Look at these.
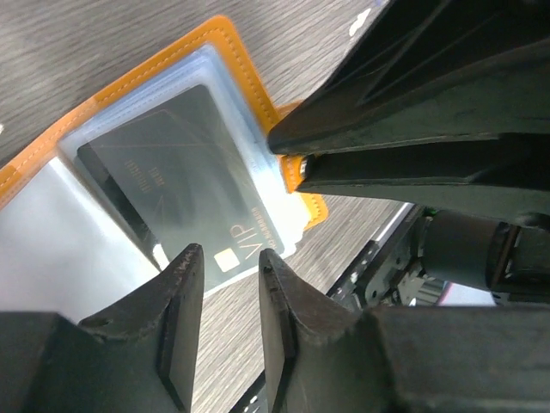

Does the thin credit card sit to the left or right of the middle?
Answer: left
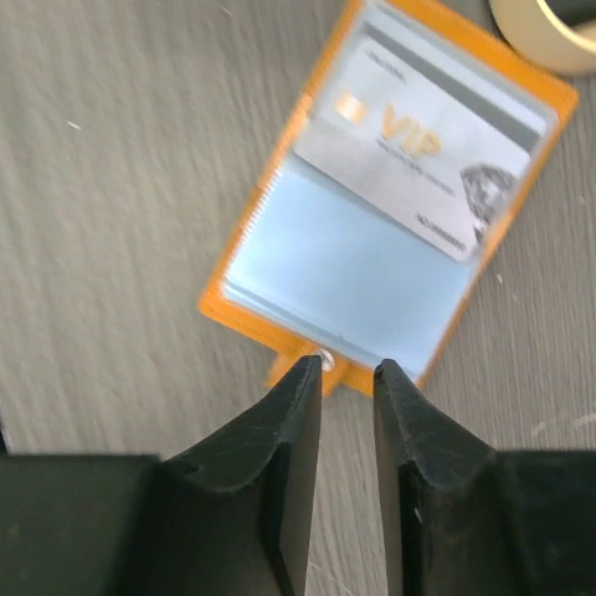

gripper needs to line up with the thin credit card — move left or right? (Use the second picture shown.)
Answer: right
